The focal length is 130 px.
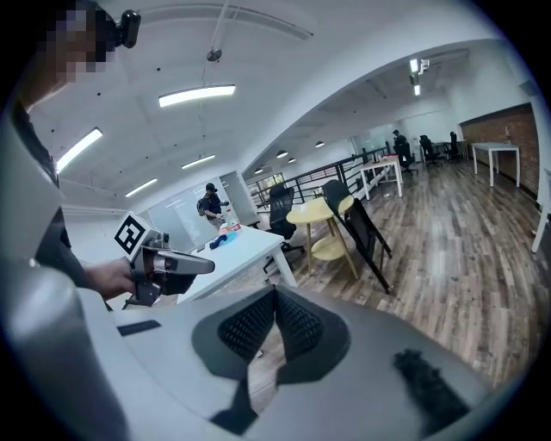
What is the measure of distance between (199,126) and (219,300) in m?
4.882

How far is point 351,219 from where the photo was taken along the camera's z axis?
78.8 centimetres

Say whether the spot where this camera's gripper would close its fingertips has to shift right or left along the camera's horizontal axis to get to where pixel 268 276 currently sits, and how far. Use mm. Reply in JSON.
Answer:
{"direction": "left", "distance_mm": 127}

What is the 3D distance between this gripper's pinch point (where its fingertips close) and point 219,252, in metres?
0.853

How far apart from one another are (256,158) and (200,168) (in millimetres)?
2423

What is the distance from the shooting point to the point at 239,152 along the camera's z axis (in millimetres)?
5090

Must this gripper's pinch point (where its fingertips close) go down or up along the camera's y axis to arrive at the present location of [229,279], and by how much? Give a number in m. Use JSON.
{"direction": "down", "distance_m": 0.221}

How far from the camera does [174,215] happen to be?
14.429ft

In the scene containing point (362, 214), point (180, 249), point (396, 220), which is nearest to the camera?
point (362, 214)

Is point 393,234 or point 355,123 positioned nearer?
point 393,234

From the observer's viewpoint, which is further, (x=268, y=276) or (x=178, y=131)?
(x=178, y=131)

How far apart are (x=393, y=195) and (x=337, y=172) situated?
1329mm

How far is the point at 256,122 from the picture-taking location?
11.083 feet

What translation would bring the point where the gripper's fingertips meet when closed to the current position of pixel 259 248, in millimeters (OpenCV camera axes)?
(-91, 89, 556)

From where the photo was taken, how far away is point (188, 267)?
0.641 ft

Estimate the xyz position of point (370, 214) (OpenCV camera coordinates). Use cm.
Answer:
(157.2, -10.7, 194.2)

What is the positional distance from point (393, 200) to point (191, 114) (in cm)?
517.2

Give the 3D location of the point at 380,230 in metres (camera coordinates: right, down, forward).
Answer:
(1.378, 0.124, 1.479)

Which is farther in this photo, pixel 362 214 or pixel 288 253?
pixel 288 253

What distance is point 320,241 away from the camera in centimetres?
137.7

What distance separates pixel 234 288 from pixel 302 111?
3.365 meters

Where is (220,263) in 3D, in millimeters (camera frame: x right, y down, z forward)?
(-320, 238, 669)

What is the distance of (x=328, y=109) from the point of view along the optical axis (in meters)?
4.576

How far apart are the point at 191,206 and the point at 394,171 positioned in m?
7.820

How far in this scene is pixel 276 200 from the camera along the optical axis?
1.944 metres

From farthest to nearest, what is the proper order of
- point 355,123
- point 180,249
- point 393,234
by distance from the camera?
1. point 355,123
2. point 180,249
3. point 393,234

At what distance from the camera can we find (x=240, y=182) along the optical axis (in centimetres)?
565.4
